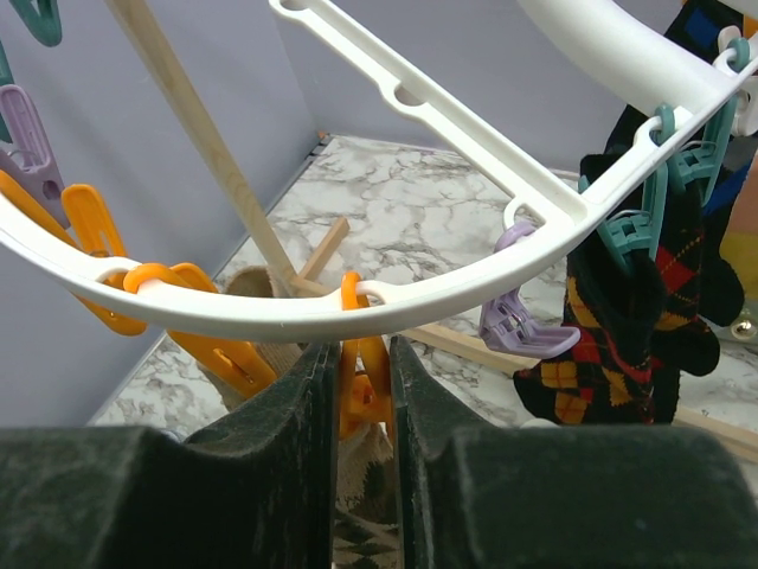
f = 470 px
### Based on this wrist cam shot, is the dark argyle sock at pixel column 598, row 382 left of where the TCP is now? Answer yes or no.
no

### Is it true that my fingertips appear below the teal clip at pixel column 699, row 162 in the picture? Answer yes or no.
Yes.

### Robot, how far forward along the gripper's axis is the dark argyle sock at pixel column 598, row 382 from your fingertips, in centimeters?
7.6 centimeters forward.

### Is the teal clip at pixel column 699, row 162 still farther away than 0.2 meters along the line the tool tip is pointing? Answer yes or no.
no

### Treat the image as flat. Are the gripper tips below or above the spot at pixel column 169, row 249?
In the image, the gripper tips are below the spot at pixel column 169, row 249.

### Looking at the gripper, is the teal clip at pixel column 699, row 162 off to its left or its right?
My answer: right.

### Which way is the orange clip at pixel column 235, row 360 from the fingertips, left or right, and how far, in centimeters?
About 4.5 centimeters left, I think.

